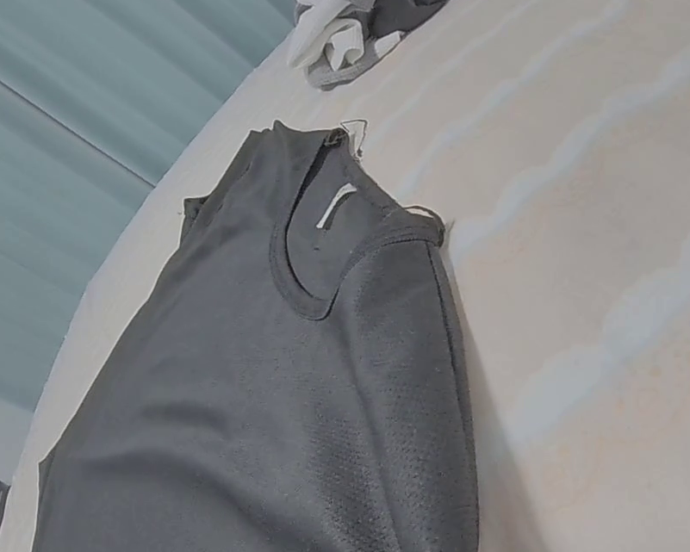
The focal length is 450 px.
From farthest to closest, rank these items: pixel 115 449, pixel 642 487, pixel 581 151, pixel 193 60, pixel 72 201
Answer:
pixel 72 201, pixel 193 60, pixel 115 449, pixel 581 151, pixel 642 487

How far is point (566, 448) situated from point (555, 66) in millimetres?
184

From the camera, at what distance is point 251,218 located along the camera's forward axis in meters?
0.344

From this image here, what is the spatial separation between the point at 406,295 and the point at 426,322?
1.5 cm

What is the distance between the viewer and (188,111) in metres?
1.646

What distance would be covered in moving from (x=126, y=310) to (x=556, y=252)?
651 mm

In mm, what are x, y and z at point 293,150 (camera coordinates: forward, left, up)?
(348, 40, 95)

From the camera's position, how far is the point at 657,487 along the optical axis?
2.84 inches

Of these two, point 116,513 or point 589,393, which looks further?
point 116,513

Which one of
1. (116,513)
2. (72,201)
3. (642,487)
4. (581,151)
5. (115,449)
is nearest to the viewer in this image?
(642,487)

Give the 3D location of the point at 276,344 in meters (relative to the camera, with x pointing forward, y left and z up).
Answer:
(0.218, 0.033, -0.032)

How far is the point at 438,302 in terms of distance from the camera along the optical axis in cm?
14.3

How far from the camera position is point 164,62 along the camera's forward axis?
1.537m

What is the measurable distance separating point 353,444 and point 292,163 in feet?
0.792

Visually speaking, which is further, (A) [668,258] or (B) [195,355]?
(B) [195,355]

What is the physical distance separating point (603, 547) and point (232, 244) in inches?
12.58

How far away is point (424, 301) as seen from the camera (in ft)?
0.475

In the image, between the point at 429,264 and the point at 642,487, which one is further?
the point at 429,264

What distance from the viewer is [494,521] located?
0.095 metres

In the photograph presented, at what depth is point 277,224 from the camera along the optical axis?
29.9cm

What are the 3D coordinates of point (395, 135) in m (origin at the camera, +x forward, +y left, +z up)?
(0.274, -0.029, 0.086)

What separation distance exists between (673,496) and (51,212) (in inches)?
85.15

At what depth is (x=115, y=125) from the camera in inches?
64.27
